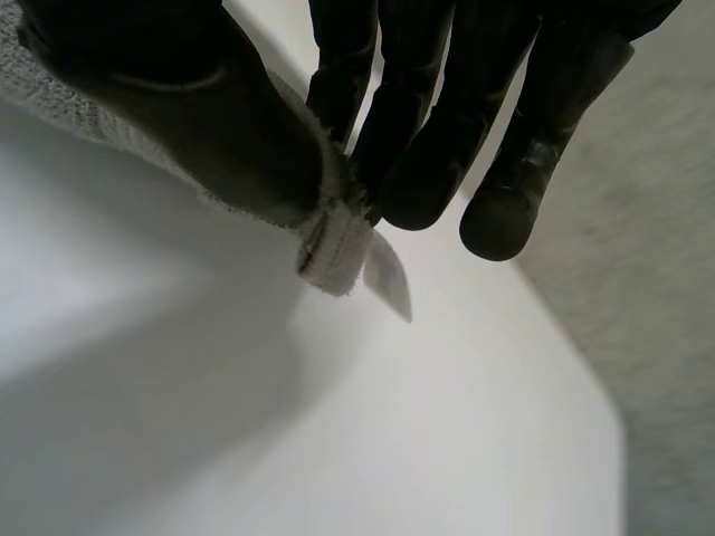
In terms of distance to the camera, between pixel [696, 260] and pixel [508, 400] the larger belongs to pixel [696, 260].
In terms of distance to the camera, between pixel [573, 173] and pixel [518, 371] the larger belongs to pixel [573, 173].
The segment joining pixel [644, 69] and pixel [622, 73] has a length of 2.1 centimetres.
